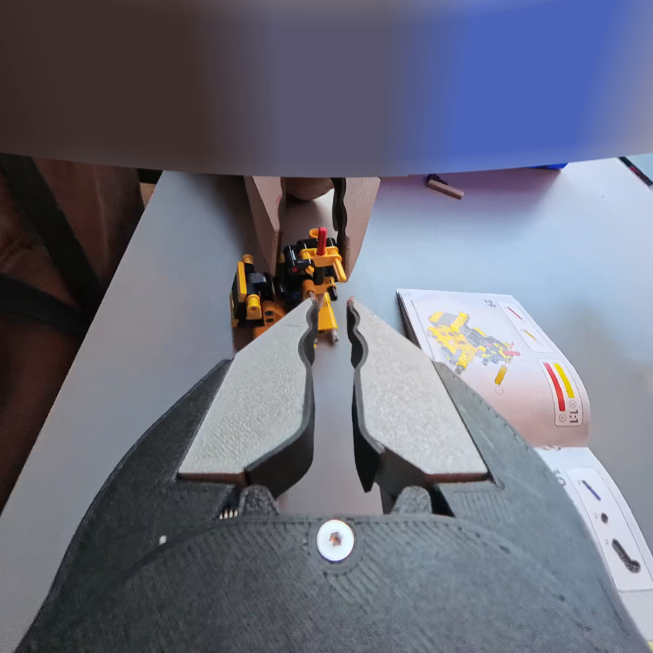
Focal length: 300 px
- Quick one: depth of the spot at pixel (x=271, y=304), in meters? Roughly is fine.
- About 0.18 m
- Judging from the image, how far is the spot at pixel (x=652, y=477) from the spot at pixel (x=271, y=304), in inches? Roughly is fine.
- About 10 in
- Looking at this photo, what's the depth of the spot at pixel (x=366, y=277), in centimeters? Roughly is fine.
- About 24 cm
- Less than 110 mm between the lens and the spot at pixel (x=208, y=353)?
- Nope
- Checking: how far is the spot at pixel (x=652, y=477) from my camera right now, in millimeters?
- About 174 mm
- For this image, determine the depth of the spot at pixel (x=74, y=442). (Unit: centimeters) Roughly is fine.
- About 15 cm
